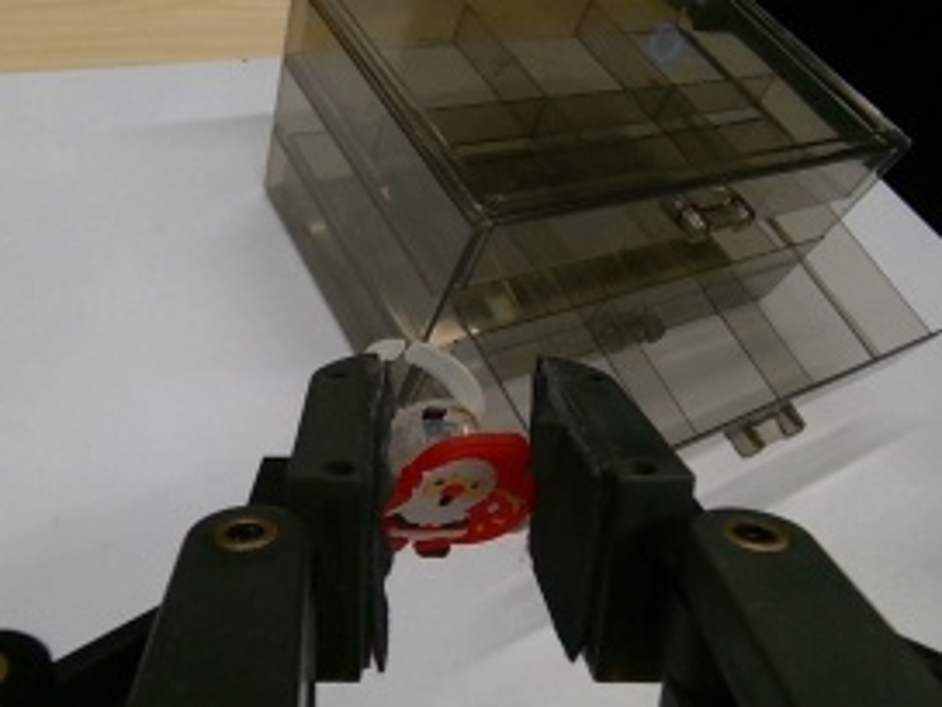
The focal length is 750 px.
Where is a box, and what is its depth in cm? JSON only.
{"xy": [663, 168], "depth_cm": 26.2}
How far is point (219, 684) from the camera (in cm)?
5.5
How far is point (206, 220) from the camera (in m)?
0.332
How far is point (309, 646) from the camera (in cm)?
6.7
